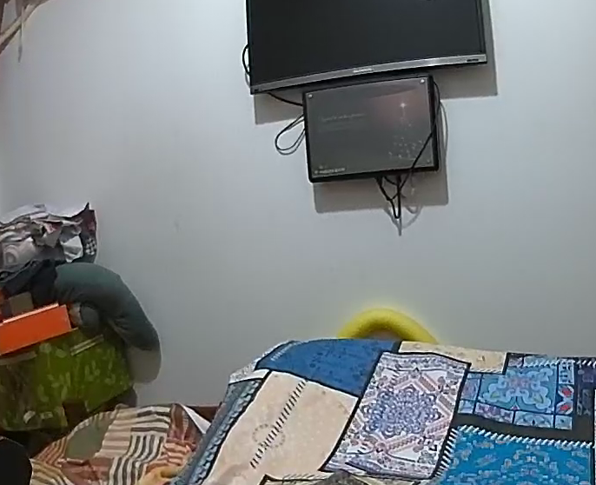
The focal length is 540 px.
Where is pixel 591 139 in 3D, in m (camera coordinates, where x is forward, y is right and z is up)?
(1.383, 0.823, 0.337)

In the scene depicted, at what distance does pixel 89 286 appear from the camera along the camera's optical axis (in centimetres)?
176.1

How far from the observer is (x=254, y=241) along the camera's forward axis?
5.870 feet

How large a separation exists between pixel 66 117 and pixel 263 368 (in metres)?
1.608

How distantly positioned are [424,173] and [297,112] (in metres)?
0.450

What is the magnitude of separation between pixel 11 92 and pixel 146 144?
0.885 metres

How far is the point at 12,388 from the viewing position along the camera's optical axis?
1.660 m

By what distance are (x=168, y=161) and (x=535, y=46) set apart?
1253 millimetres

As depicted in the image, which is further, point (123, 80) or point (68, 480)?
point (123, 80)

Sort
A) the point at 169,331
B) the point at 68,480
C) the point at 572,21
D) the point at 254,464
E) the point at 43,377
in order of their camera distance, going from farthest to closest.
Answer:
the point at 169,331, the point at 43,377, the point at 572,21, the point at 68,480, the point at 254,464

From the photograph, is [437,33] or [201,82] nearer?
[437,33]

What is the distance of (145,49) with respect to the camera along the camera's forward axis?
188.3cm

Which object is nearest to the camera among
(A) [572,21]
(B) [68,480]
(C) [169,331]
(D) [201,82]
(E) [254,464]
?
(E) [254,464]

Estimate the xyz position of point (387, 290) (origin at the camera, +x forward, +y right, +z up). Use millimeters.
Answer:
(1653, 276, -149)

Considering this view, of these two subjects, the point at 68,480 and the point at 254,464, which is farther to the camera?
the point at 68,480

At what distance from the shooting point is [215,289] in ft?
6.103

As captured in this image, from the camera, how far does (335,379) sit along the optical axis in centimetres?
92.3

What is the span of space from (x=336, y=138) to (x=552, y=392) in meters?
1.013

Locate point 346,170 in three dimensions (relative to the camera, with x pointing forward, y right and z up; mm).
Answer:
(1580, 136, 212)

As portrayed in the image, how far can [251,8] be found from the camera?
5.390 feet

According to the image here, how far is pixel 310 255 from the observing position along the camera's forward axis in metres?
1.729

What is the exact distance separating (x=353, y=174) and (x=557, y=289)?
0.700 m

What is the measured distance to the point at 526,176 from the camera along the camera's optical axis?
1464 mm
